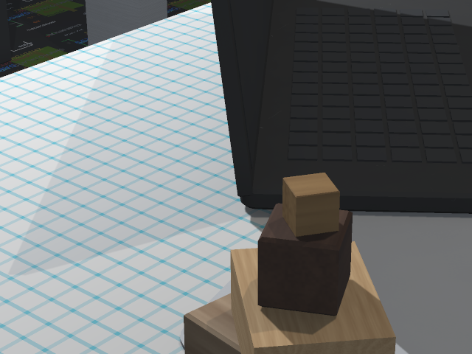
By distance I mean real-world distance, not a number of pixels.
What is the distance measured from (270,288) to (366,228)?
0.581 ft

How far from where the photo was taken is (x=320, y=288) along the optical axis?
1.476 feet

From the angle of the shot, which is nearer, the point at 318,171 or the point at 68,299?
the point at 68,299

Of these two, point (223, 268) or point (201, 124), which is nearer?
point (223, 268)

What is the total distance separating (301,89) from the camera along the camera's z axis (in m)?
0.759

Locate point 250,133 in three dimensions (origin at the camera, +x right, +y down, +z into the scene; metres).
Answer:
(0.008, -0.023, 0.647)

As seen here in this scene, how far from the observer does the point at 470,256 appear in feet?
1.958

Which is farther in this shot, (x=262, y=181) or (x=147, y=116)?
(x=147, y=116)

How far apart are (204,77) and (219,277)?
262mm

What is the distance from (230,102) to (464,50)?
0.264 meters

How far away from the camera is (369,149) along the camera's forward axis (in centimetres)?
67.9

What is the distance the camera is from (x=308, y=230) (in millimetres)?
448

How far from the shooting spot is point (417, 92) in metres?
0.753

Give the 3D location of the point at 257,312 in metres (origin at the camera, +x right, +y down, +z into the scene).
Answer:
(0.008, 0.051, 0.458)

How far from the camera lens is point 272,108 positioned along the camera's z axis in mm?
735

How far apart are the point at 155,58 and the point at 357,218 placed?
272mm

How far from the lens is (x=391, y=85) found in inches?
30.09

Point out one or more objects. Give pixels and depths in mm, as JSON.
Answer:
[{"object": "block", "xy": [310, 204], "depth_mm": 443}]
